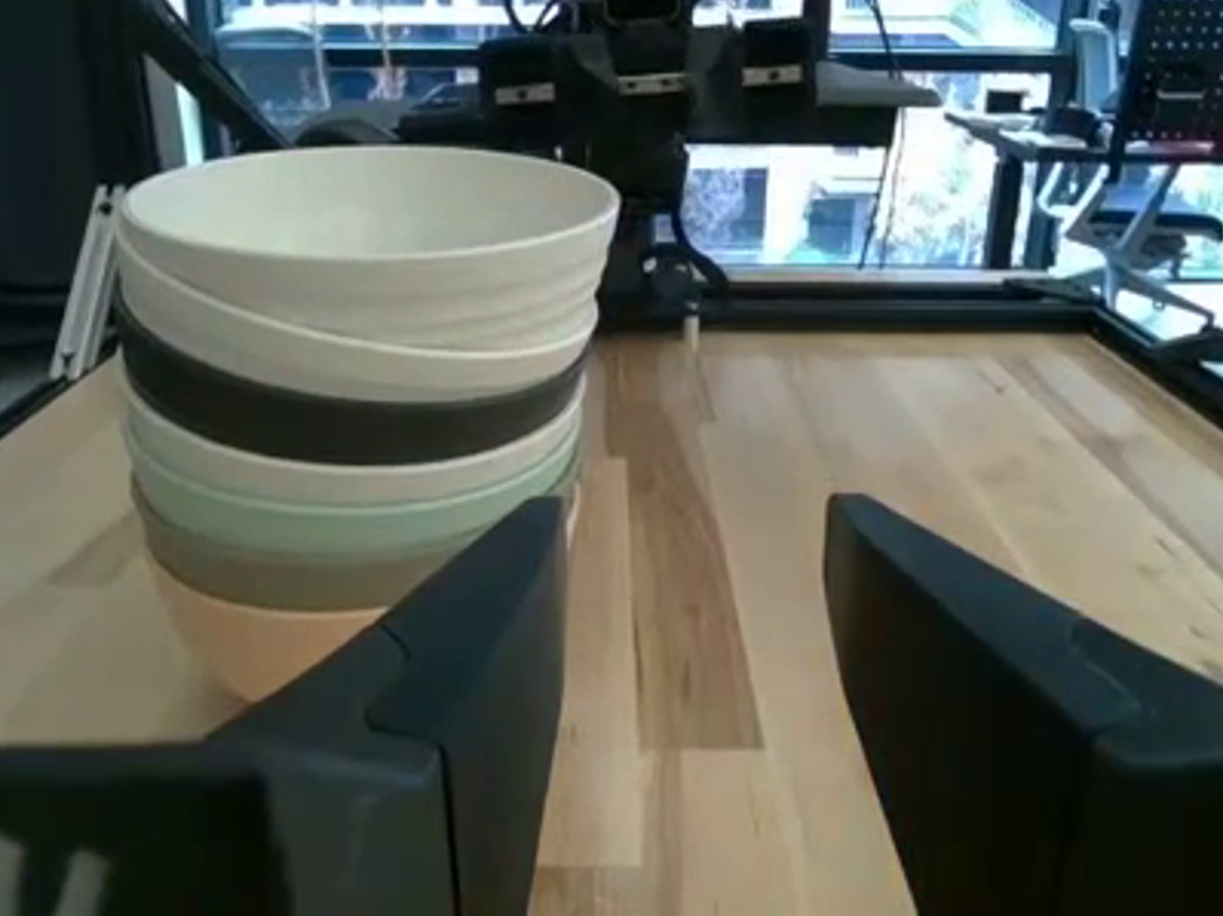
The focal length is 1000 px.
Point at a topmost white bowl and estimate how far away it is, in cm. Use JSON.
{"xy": [366, 228], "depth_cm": 35.4}
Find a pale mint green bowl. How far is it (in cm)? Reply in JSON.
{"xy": [249, 522], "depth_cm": 28.1}
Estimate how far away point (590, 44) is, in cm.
54.4
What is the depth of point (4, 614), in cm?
41.4
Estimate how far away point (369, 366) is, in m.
0.26
